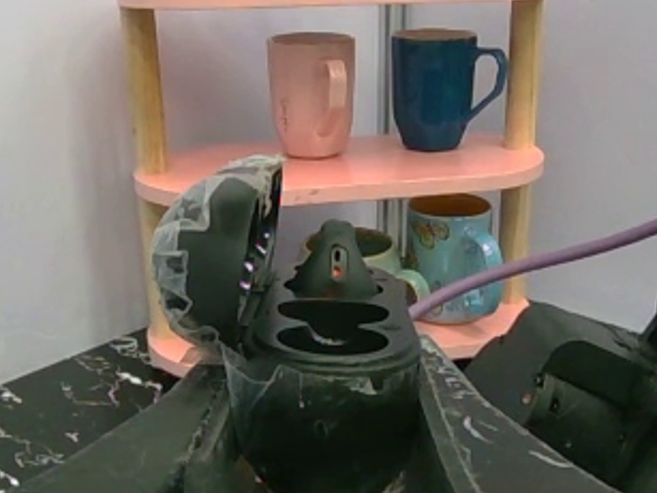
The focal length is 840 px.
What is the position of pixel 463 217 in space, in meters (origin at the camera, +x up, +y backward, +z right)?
(0.028, -0.794, 0.128)

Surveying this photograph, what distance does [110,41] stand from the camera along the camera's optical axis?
31.42 inches

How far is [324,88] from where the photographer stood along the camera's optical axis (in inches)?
29.95

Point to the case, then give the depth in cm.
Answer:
(330,350), 11.3 cm

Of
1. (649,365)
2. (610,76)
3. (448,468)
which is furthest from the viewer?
(610,76)

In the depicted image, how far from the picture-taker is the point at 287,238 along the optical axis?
1.02 metres

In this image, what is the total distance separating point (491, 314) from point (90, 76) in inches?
18.11

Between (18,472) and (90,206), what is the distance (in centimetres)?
27.3

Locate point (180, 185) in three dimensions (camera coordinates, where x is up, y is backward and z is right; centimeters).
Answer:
(5.4, -73.9, -13.0)

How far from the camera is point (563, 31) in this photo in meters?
0.91

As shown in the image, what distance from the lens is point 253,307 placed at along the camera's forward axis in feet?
0.37

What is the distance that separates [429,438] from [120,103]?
0.78m

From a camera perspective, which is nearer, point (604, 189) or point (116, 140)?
point (116, 140)

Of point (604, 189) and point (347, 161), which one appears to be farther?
point (604, 189)

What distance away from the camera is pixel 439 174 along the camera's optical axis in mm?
763

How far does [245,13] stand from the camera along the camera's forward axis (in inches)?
35.80

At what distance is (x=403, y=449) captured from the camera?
0.353 ft

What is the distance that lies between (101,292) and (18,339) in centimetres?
9.7
